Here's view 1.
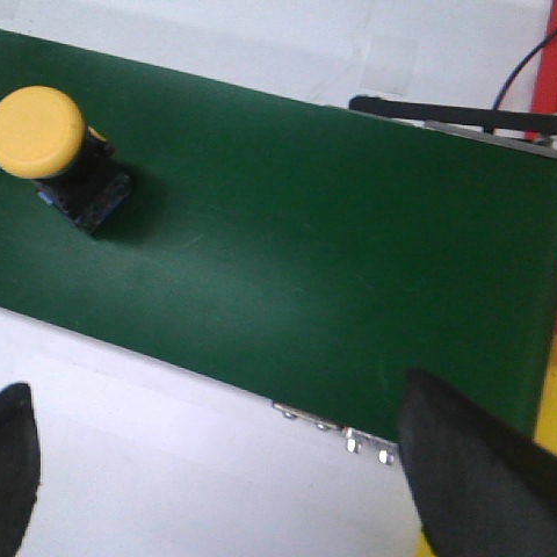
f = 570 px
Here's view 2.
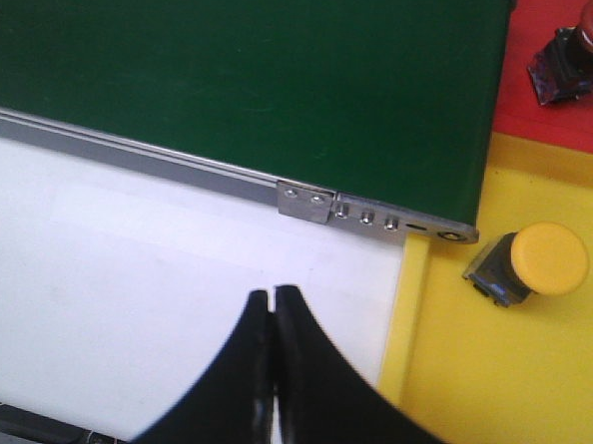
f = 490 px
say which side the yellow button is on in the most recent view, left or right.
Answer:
right
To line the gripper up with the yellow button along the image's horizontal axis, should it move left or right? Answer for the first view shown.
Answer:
left
